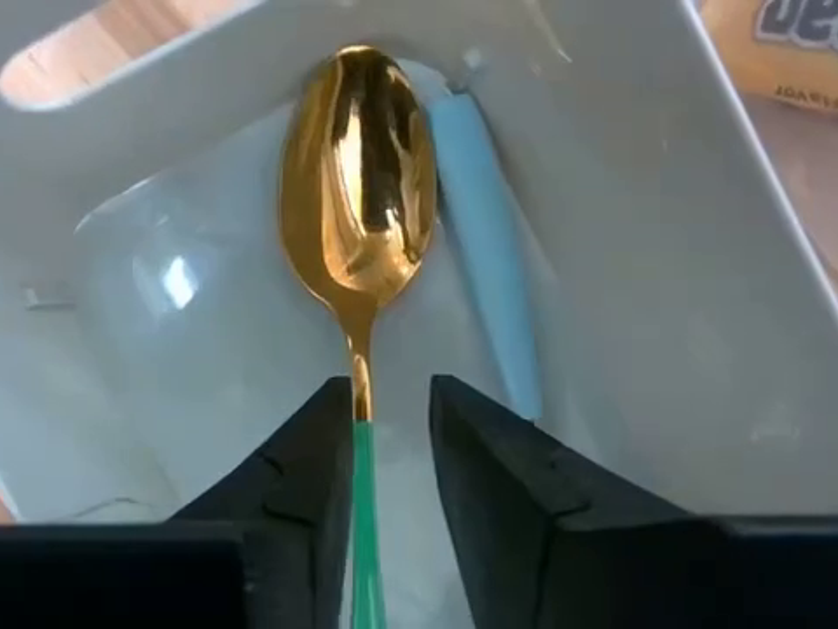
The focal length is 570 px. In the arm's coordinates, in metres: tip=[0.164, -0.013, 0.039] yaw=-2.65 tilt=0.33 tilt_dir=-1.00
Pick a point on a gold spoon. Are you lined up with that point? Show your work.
Gold spoon: at (360, 175)
Spot straight below the gripper: (391, 371)
Error right in the picture: about -0.008 m
Error up in the picture: about 0.050 m
Picture right, in the arm's axes = (cos(yaw), sin(yaw)) = (cos(-2.65), sin(-2.65)) = (-0.882, -0.472)
Picture up, in the arm's axes = (-sin(yaw), cos(yaw)) = (0.472, -0.882)
Move = error right * picture right + error up * picture up = -0.008 * (-0.882, -0.472) + 0.050 * (0.472, -0.882) = (0.031, -0.040) m
Goal = tip + move = (0.164, -0.013) + (0.031, -0.040) = (0.195, -0.053) m
Distance to move = sqrt(0.031^2 + (-0.040)^2) = 0.051 m
Lined up (within 0.02 m)? 0.051 >= 0.02, so no
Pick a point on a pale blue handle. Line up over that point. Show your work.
Pale blue handle: at (480, 236)
Spot straight below the gripper: (391, 371)
Error right in the picture: about 0.023 m
Error up in the picture: about 0.037 m
Picture right, in the arm's axes = (cos(yaw), sin(yaw)) = (cos(-2.65), sin(-2.65)) = (-0.882, -0.472)
Picture up, in the arm's axes = (-sin(yaw), cos(yaw)) = (0.472, -0.882)
Move = error right * picture right + error up * picture up = 0.023 * (-0.882, -0.472) + 0.037 * (0.472, -0.882) = (-0.003, -0.043) m
Goal = tip + move = (0.164, -0.013) + (-0.003, -0.043) = (0.161, -0.056) m
Distance to move = sqrt((-0.003)^2 + (-0.043)^2) = 0.043 m
Lined up to begin with (within 0.02 m)? 0.043 >= 0.02, so no
